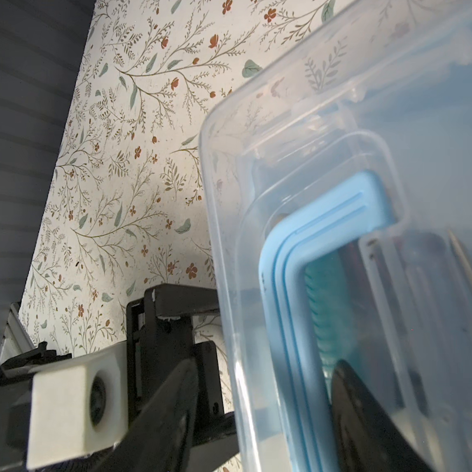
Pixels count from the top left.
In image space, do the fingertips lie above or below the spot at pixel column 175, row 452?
above

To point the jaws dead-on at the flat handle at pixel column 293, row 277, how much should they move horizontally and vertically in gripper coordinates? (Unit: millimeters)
12 millimeters to the right, 23 millimeters up

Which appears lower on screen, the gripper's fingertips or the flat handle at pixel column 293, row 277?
the gripper's fingertips

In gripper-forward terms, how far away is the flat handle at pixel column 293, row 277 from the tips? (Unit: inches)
0.8 inches

